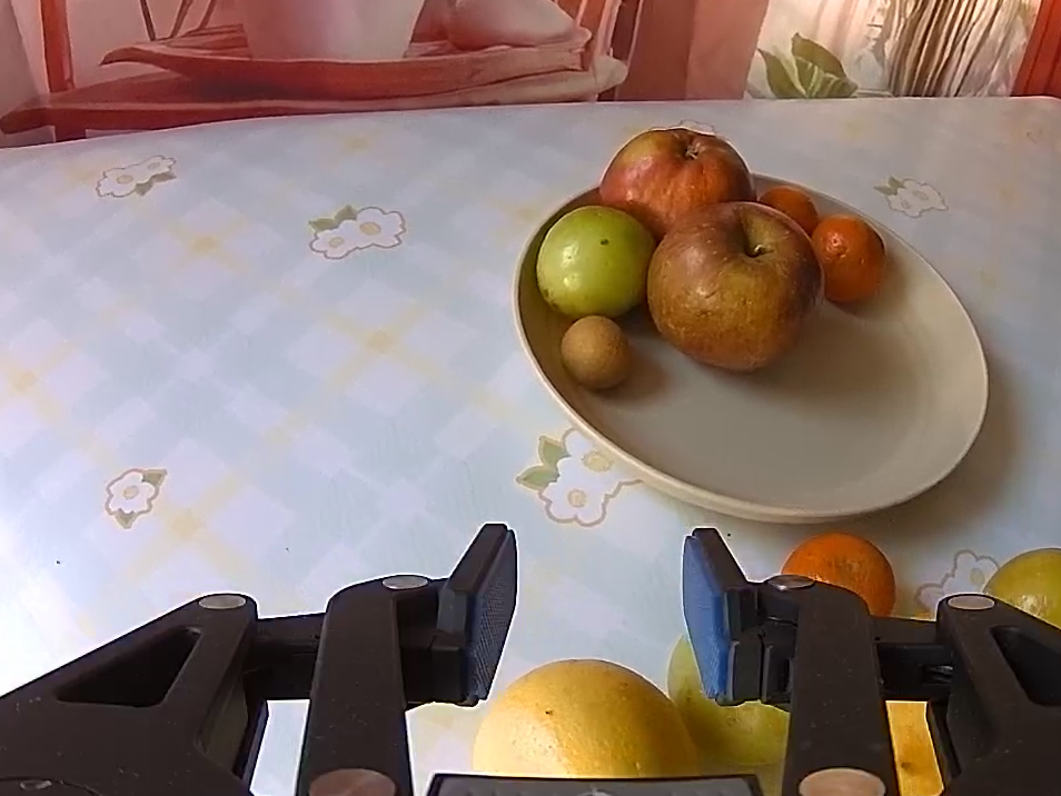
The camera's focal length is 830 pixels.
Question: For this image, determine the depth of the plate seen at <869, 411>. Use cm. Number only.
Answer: 32.7

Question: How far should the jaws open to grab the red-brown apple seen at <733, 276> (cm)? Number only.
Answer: 5.9

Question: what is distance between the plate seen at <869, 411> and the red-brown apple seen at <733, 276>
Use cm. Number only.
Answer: 9.0

